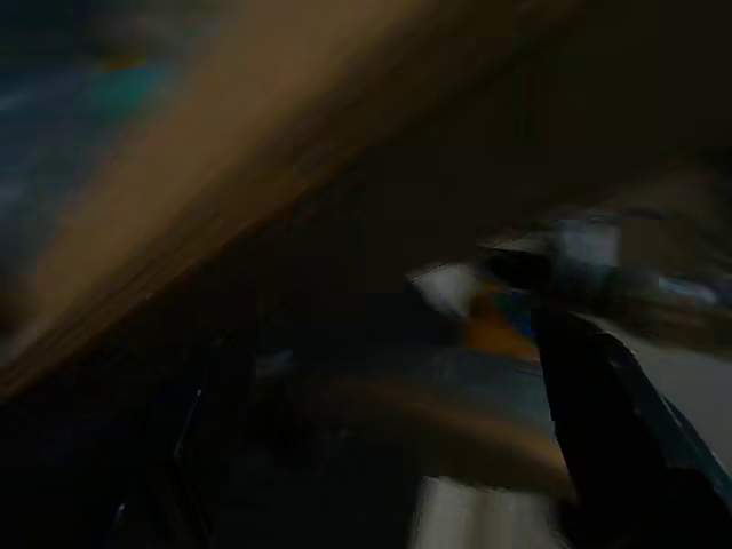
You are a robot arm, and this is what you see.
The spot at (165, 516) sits 0.070m from the camera.
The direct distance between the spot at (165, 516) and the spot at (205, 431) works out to 0.013m.
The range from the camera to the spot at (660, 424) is 0.071m.
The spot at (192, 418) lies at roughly 0.075m from the camera.
